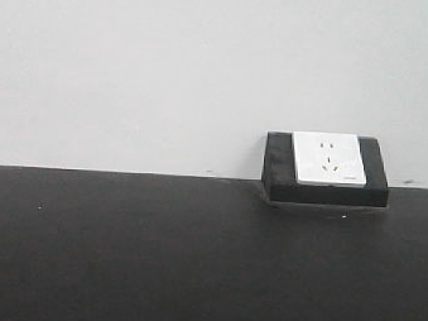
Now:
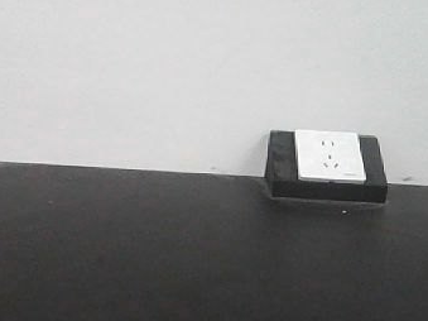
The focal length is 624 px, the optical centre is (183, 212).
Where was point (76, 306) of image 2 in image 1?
[66, 319]
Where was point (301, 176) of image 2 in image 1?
[299, 179]
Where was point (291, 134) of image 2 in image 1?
[288, 136]
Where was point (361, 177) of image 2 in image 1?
[361, 180]
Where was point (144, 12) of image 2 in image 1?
[137, 10]
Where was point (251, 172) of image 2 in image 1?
[248, 175]
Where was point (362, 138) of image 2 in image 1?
[362, 140]
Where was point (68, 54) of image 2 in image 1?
[59, 54]
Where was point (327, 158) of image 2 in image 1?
[326, 161]
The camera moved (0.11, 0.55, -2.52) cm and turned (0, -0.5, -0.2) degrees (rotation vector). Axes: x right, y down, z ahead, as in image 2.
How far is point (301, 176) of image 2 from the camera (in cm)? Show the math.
In image 1: (299, 179)
Lens distortion: small
With the camera's turn undone = (299, 179) rotated by (0, 0.5, 0.2) degrees = (305, 179)
Parallax in x = 305 - 301 = 4 px, too small to triangulate
Estimated depth ~ 77.9 cm
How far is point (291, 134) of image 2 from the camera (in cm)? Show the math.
In image 1: (288, 136)
Lens distortion: small
With the camera's turn undone = (288, 136) rotated by (0, 0.5, 0.2) degrees = (294, 136)
Parallax in x = 294 - 291 = 3 px, too small to triangulate
Estimated depth ~ 82.6 cm
